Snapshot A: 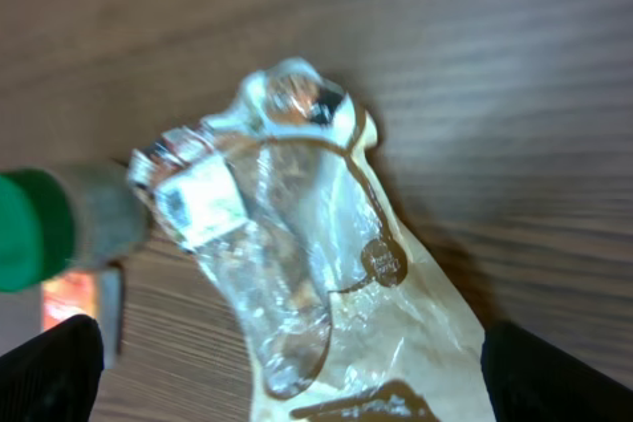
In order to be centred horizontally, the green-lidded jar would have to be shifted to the right.
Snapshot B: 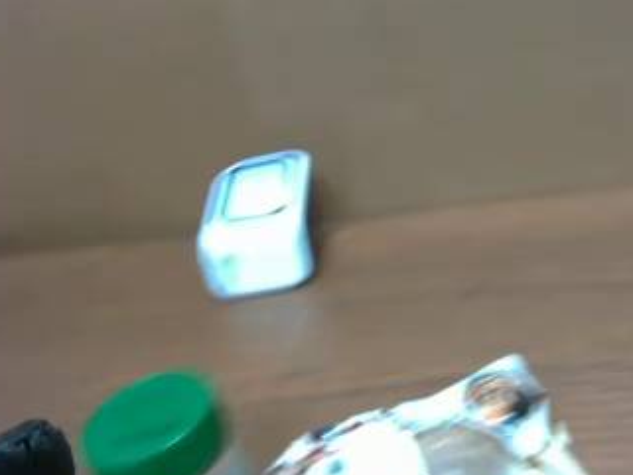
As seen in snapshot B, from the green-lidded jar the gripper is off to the right.
